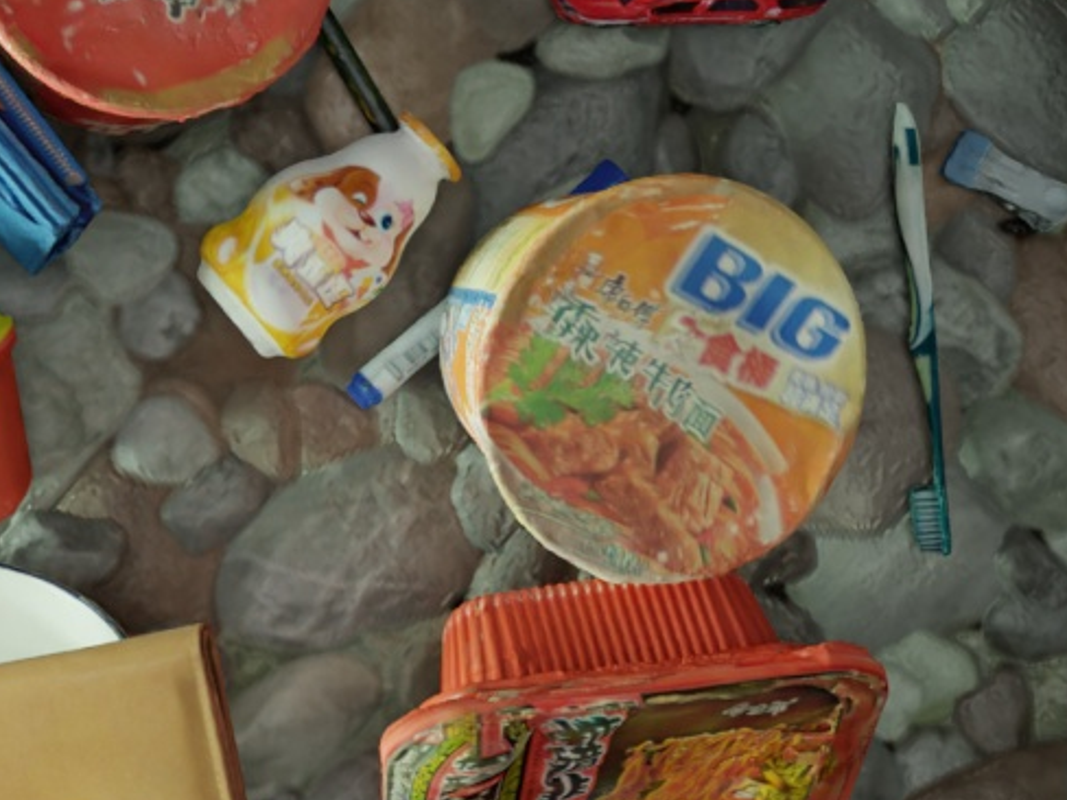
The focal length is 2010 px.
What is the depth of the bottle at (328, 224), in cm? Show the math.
Edges: (229, 320), (440, 140)
Physical size ≈ 11.1 cm
Apparent size = √((440 − 229)² + (320 − 140)²) = 277 px
Depth = focal length × physical size / apparent size = 2010 × 11.1 / 277 = 80.5 cm
